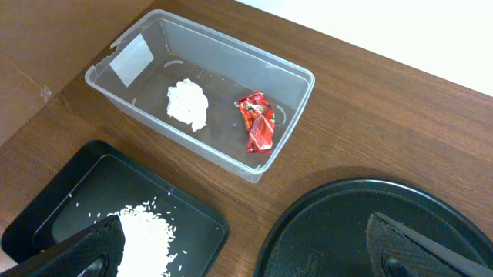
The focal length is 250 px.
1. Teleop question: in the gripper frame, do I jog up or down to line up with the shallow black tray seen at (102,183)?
Down.
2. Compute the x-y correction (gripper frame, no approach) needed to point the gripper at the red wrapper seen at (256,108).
Right: 0.014 metres, down: 0.070 metres.
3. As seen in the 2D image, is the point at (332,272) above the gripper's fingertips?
No.
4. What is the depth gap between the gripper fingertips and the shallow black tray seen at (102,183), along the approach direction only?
0.256 metres.
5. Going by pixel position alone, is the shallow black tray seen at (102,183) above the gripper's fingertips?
Yes.
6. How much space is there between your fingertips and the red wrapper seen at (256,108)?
0.344 metres.
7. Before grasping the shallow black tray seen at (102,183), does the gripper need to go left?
Yes.
